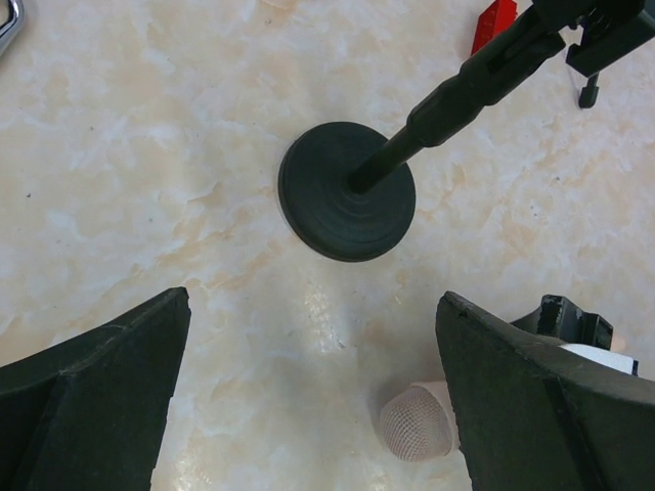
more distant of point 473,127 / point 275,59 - Point 473,127
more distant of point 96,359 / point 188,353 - Point 188,353
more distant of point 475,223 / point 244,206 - Point 475,223
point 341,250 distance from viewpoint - 321 mm
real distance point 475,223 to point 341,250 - 136 mm
